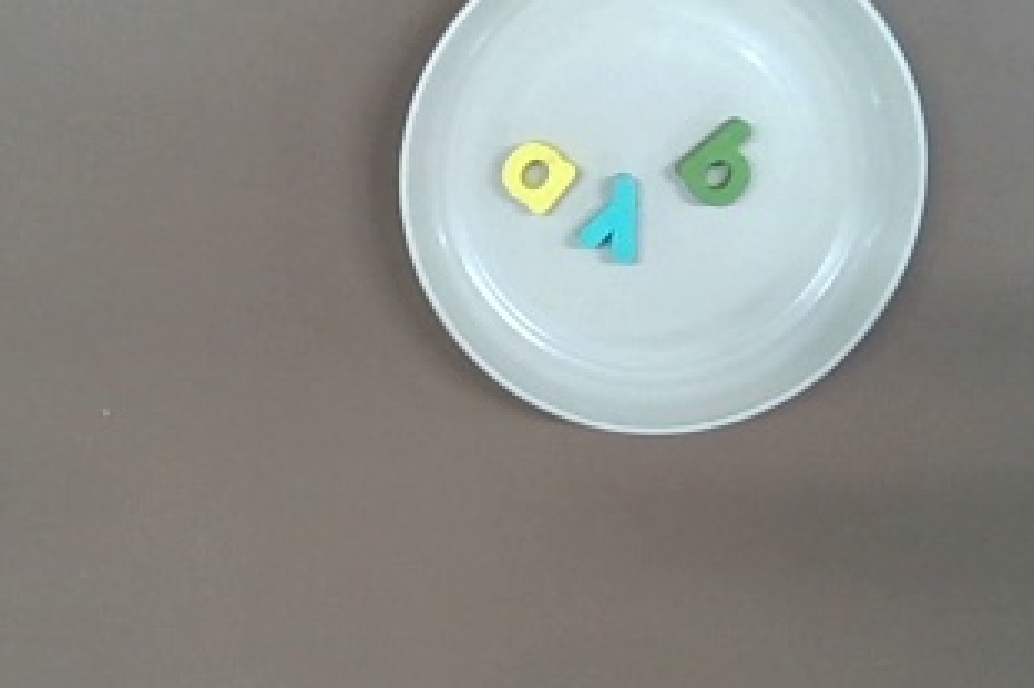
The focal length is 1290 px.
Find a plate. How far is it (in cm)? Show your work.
Location: (640, 287)
Edge pixels: (400, 172), (925, 172)
Apparent size = 925 - 400 = 525 px
True size ~ 19.8 cm
Distance = focal length * true size / apparent size = 1290 * 19.8 / 525 = 48.7 cm
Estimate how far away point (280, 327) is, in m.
0.525
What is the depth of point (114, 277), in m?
0.522
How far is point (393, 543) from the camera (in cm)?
54.7
